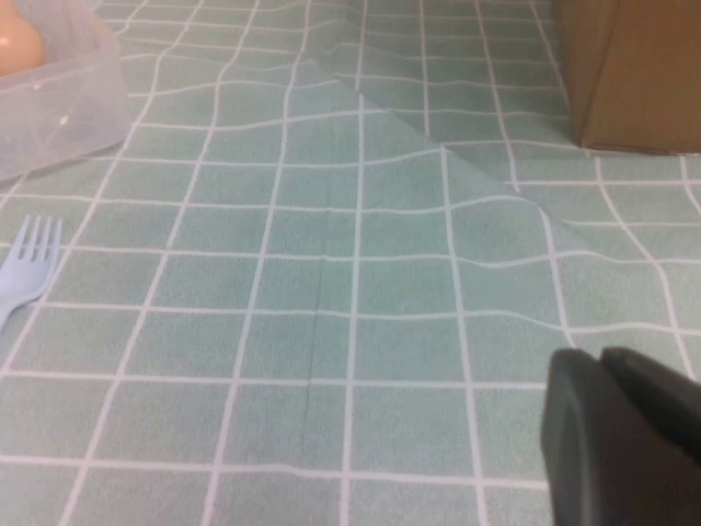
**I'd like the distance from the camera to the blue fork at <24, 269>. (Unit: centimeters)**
32.6

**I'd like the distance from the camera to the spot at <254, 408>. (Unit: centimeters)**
26.3

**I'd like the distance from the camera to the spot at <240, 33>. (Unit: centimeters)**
52.6

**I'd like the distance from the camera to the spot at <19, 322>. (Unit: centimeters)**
30.1

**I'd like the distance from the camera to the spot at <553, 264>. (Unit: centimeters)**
32.0

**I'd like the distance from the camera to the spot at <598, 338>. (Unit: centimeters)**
28.5

